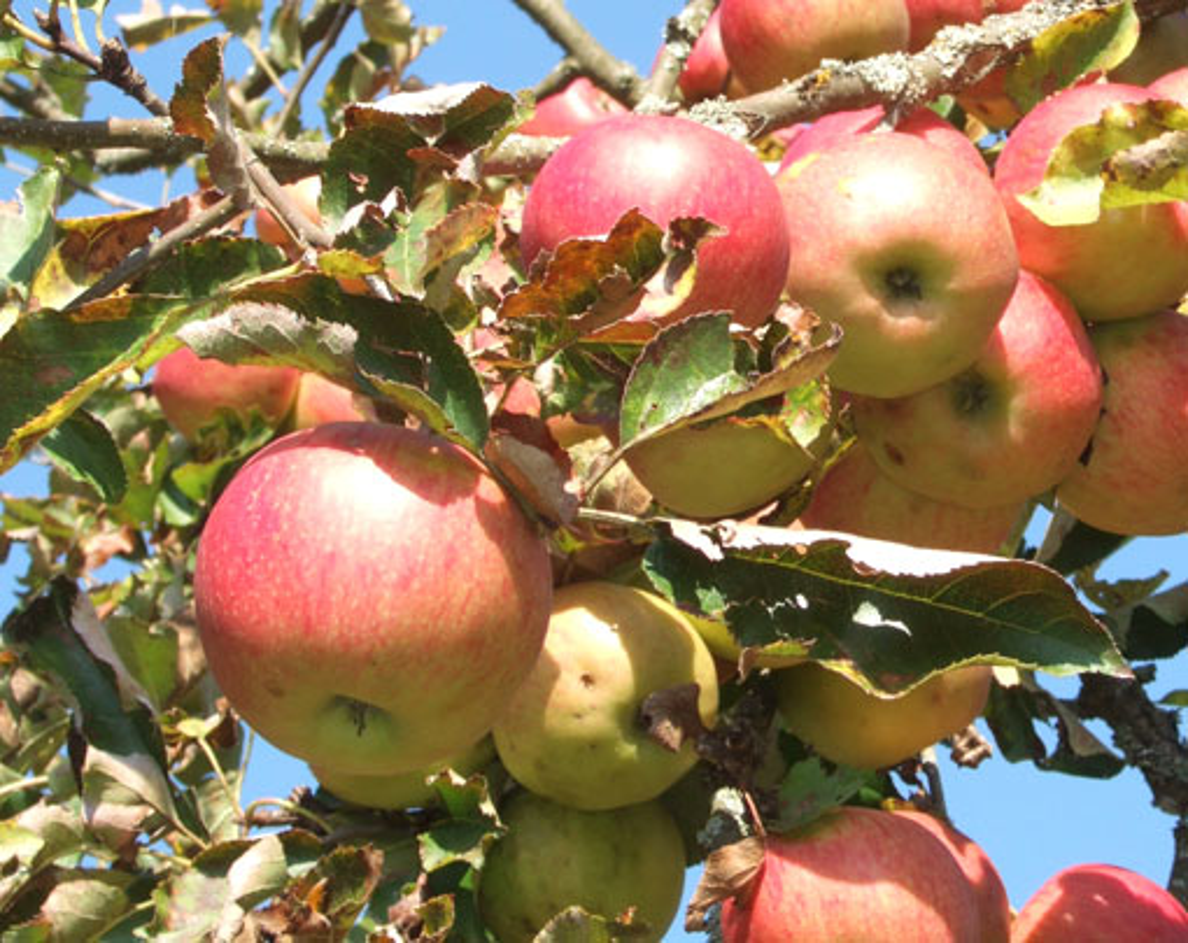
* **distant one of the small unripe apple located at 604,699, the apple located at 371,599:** the small unripe apple
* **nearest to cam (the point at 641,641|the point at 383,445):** the point at 383,445
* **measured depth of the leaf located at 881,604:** 50.4 centimetres
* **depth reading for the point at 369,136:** 52.1 centimetres
